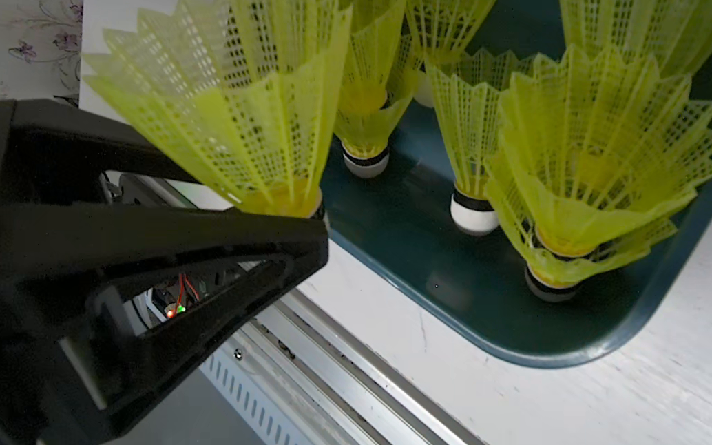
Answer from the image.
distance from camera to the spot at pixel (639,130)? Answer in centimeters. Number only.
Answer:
14.5
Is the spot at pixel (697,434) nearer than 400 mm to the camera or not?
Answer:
Yep
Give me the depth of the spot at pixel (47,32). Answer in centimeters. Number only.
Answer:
60.4
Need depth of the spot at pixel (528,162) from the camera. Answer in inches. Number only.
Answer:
6.0
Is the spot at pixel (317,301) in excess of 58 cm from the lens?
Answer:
Nope
